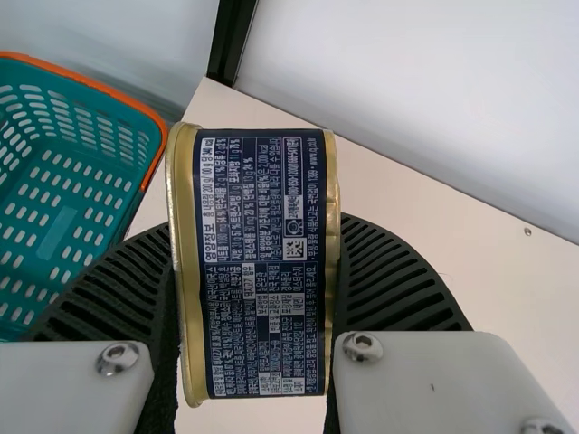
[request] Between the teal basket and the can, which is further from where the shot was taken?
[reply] The teal basket
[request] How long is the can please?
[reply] 82 millimeters
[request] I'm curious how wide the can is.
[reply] 47 millimeters
